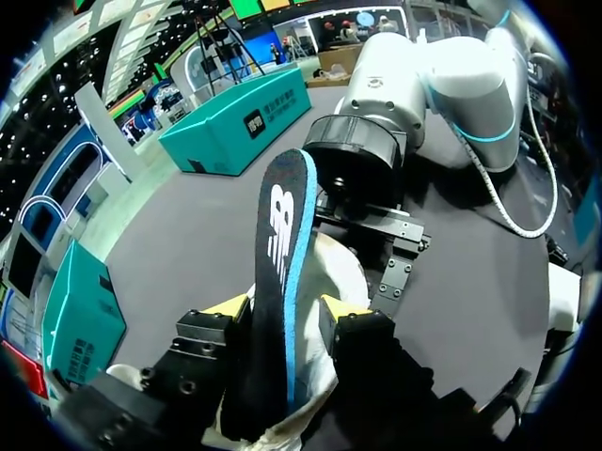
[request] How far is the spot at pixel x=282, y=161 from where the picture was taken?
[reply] 11.0 cm.
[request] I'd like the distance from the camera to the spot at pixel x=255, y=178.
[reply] 38.4 cm.
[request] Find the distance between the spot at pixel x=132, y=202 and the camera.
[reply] 270.8 cm.
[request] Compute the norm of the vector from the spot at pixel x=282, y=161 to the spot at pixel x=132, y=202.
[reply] 391.2 cm.
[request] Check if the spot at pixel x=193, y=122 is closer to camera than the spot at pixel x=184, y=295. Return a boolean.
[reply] False
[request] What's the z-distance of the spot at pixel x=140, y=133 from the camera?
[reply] 401.2 cm.
